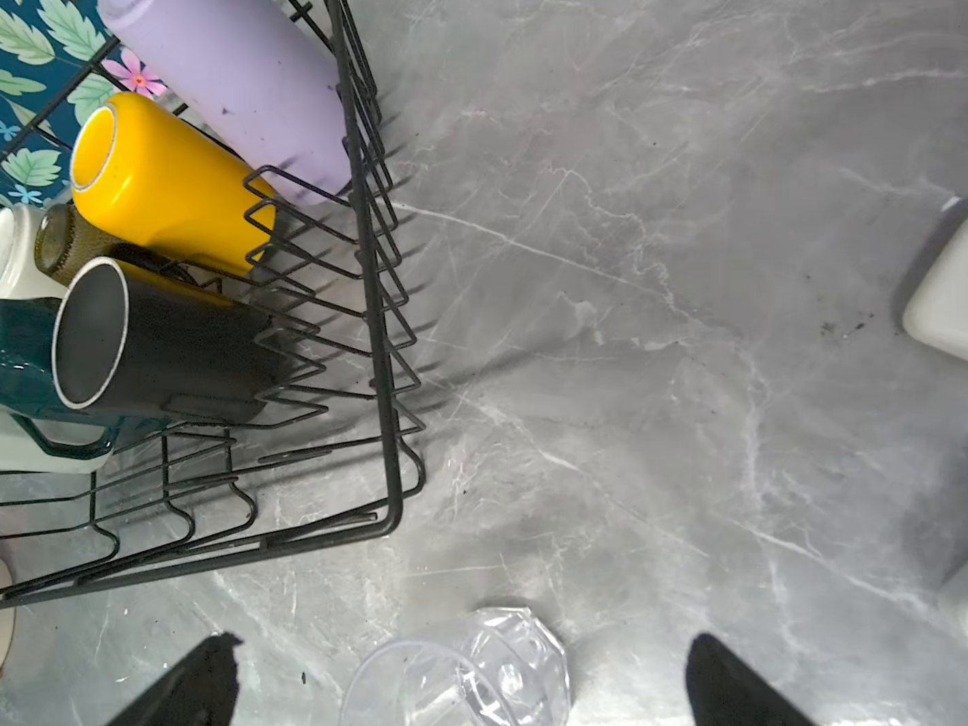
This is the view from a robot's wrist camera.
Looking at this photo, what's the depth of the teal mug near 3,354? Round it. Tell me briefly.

The distance from the camera to the teal mug near 3,354 is 27 centimetres.

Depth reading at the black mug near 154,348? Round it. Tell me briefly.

The estimated depth of the black mug near 154,348 from the camera is 24 centimetres.

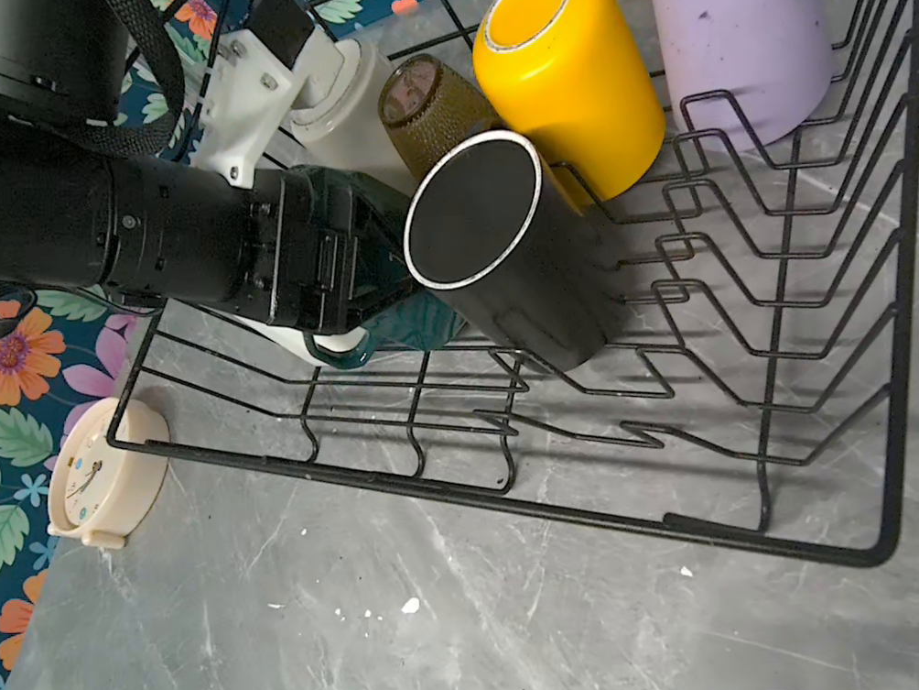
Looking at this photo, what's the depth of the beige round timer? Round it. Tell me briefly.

The distance from the camera to the beige round timer is 56 centimetres.

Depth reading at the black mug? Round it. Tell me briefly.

The estimated depth of the black mug from the camera is 28 centimetres.

